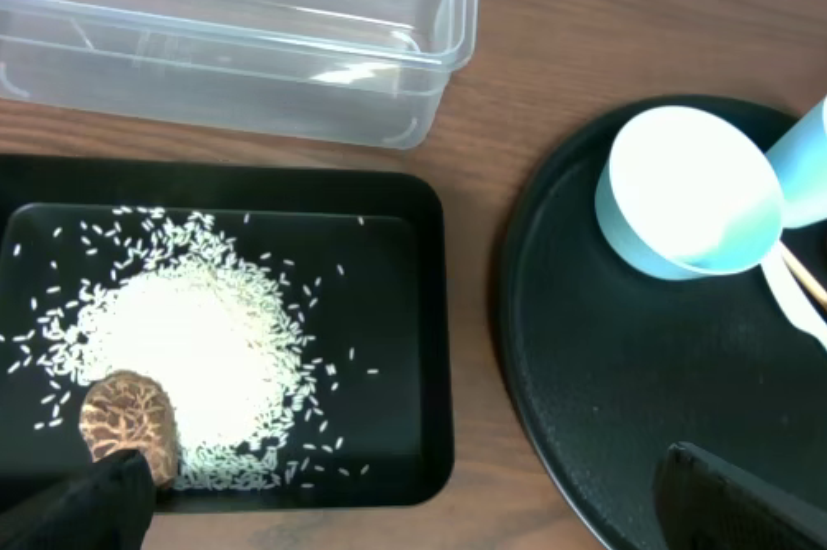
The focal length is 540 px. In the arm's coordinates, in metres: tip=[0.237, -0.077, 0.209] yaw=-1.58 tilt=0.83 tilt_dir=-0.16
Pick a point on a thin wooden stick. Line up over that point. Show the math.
Thin wooden stick: pixel (803, 275)
Going straight down, the gripper lands at: (341, 481)
Offset right in the picture ≈ 0.316 m
Offset up in the picture ≈ 0.139 m
Picture right, in the arm's axes = (cos(yaw), sin(yaw)) = (cos(-1.58), sin(-1.58)) = (-0.009, -1.000)
Picture up, in the arm's axes = (-sin(yaw), cos(yaw)) = (1.000, -0.009)
Move = offset right * picture right + offset up * picture up = 0.316 * (-0.009, -1.000) + 0.139 * (1.000, -0.009) = (0.136, -0.317) m
New position = tip + move = (0.237, -0.077) + (0.136, -0.317) = (0.373, -0.394) m
Length of the move = sqrt(0.136^2 + (-0.317)^2) = 0.345 m
Lined up already (within 0.02 m)? 0.345 >= 0.02, so no
